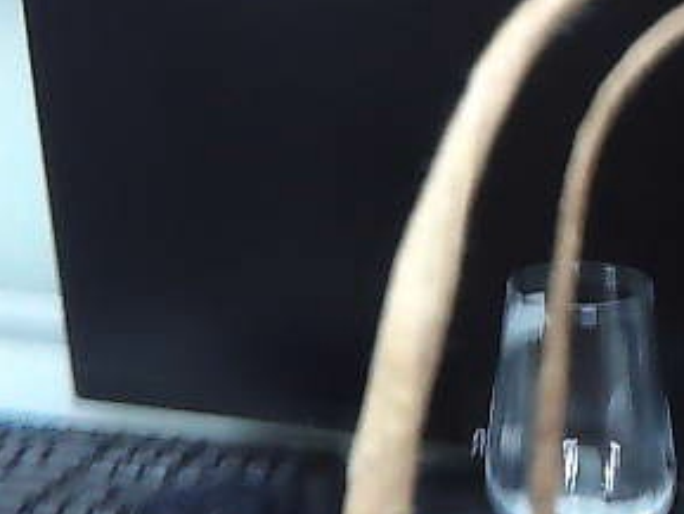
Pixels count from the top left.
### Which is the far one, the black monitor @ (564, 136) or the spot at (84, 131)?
Looks like the spot at (84, 131).

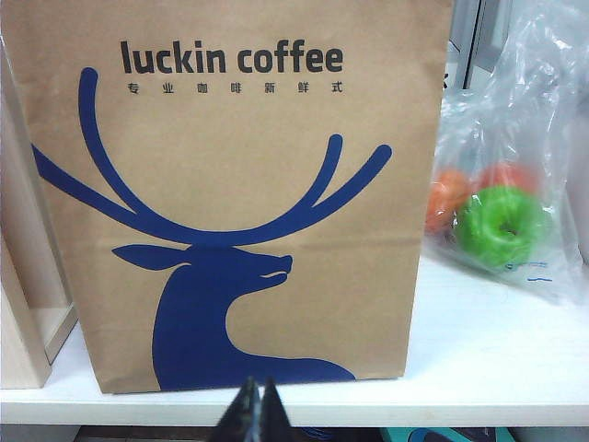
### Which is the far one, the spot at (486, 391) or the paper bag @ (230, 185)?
Looks like the spot at (486, 391).

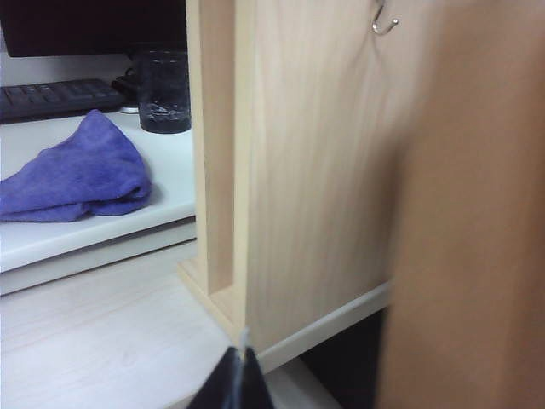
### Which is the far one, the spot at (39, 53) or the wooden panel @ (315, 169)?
Looks like the spot at (39, 53).

